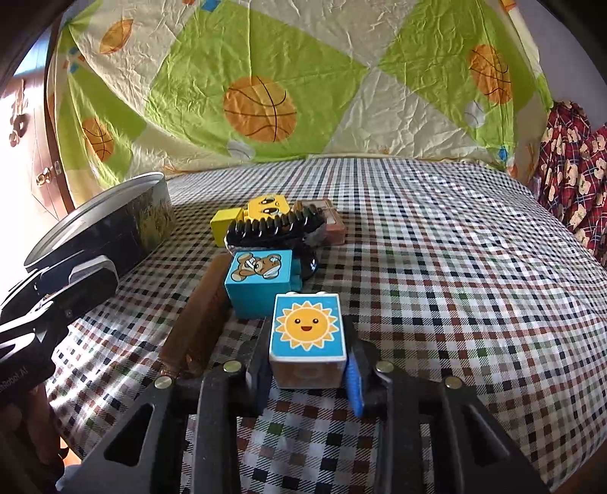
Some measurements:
**Does the toy block @ (308,357) miss out on being the more distant of it and the yellow face block @ (266,206) from the lens?**
yes

**Which of the yellow cube @ (224,217) or the toy block @ (308,357) could a straight wire from the camera reach using the shorter length?**
the toy block

**If pixels are streamed from the bottom row upward, does the toy block @ (308,357) arrive before the yellow cube @ (224,217)?**
yes

